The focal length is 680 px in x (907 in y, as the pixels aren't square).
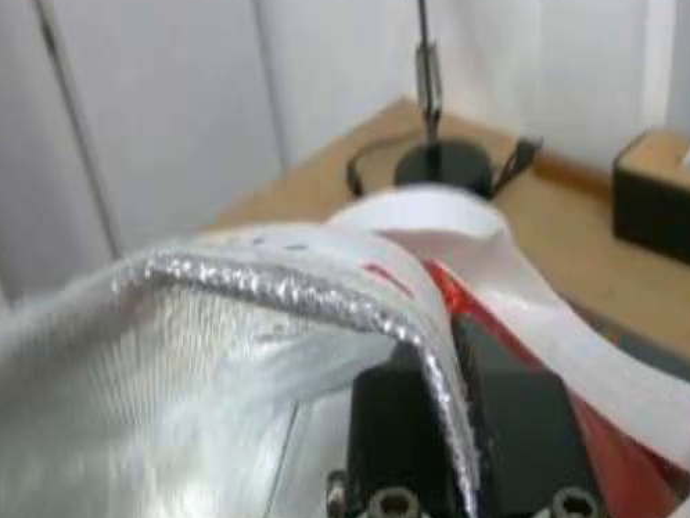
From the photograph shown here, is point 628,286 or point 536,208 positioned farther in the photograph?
point 536,208

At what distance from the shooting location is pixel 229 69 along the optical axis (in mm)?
1427

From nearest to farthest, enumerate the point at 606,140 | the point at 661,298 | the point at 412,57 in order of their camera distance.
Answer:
the point at 661,298, the point at 606,140, the point at 412,57

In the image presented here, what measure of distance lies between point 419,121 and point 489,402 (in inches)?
41.84

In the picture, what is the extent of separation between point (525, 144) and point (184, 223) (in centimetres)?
76.1

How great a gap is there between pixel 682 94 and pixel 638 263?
0.194 meters

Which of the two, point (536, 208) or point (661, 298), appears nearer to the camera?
point (661, 298)

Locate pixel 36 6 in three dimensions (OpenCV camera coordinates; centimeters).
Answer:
(-53.1, -32.5, 122.0)

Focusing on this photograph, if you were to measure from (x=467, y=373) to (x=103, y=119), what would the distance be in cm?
128.1

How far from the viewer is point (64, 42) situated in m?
1.223

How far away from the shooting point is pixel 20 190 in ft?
4.719

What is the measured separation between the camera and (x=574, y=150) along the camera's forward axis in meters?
0.919

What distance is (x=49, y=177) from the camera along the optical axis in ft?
4.448

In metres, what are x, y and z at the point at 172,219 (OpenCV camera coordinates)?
(-0.357, -0.058, 1.430)

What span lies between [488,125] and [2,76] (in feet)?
2.957

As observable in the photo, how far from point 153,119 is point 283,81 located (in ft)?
0.950

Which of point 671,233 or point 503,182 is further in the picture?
point 503,182

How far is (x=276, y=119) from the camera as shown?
1.542 m

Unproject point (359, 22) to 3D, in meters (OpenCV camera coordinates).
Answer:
(0.027, -0.317, 1.241)

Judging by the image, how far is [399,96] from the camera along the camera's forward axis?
1226 millimetres

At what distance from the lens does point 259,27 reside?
4.815 ft

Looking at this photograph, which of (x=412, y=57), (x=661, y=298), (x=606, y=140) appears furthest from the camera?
(x=412, y=57)

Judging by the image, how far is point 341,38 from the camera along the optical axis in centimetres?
129.3
